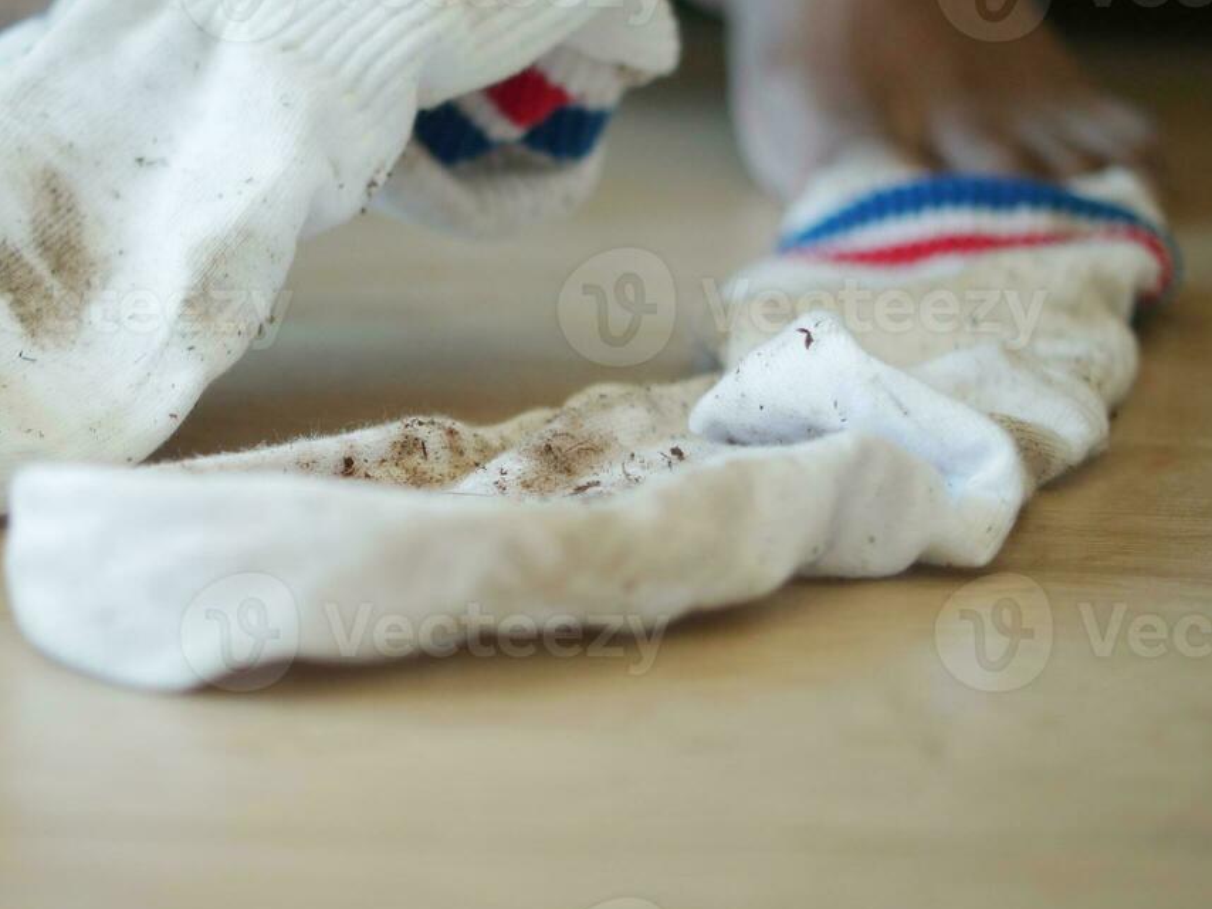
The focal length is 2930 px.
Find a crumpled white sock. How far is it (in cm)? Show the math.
Pixel: (640, 479)
Edges: (31, 638), (1167, 287)
Size in pixels = sqrt((1167 - 31)^2 + (638 - 287)^2) = 1189 px
Physical size: about 27.0 cm
Distance = focal length * physical size / size in pixels = 2930 * 27.0 / 1189 = 66.5 cm
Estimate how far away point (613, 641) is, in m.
0.65
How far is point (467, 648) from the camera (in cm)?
63.6
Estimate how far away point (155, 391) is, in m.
0.70
